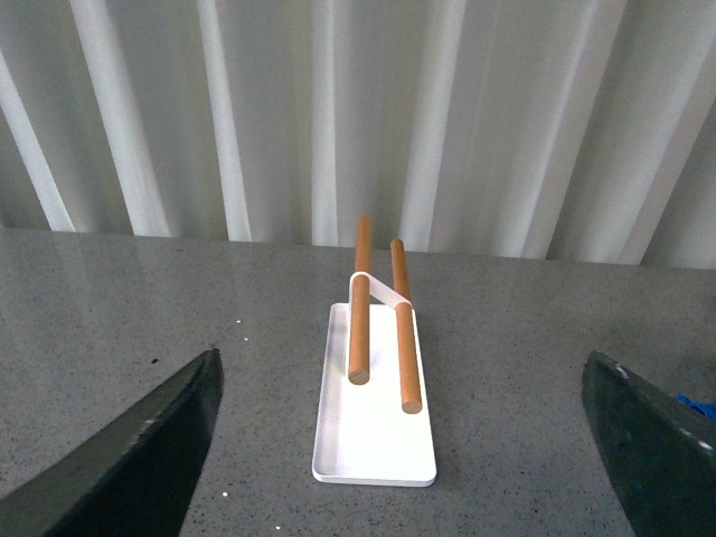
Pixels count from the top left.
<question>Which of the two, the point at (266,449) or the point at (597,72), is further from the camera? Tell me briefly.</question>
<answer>The more distant is the point at (597,72).</answer>
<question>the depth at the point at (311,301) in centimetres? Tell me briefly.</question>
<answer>The depth is 59.8 cm.</answer>
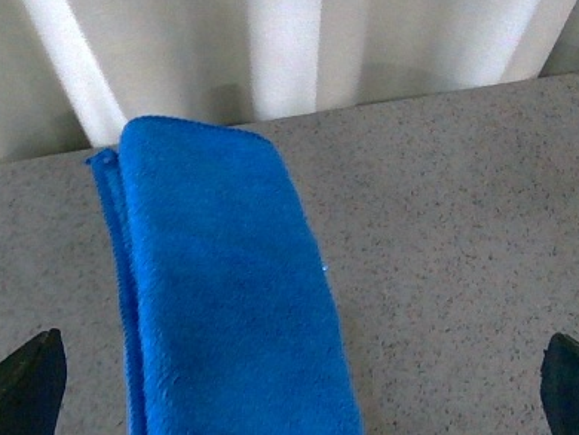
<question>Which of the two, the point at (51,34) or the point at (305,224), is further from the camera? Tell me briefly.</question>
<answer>The more distant is the point at (51,34).</answer>
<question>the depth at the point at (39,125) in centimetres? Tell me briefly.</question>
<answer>The depth is 48.7 cm.</answer>
